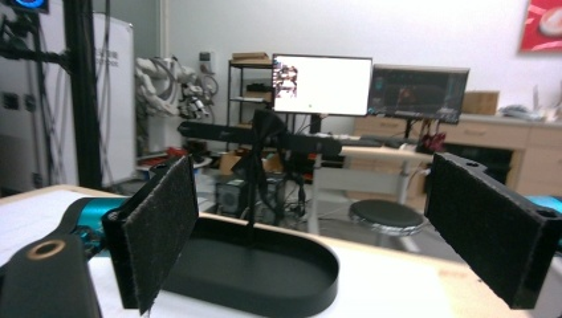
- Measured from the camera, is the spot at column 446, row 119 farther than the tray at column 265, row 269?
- Yes.
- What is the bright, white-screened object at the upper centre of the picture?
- A monitor.
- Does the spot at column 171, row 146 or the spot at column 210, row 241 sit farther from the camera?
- The spot at column 171, row 146.
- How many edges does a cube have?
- Twelve edges.
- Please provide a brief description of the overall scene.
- The photograph shows an indoor workspace resembling a laboratory, viewed between two dark gripper pads. A black container rests on a pale surface in the foreground. Behind it are screens, a stool, shelving, cabinets and white robotic equipment.
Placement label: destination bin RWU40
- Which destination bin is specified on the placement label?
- RWU40
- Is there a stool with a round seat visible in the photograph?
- Yes, there is.
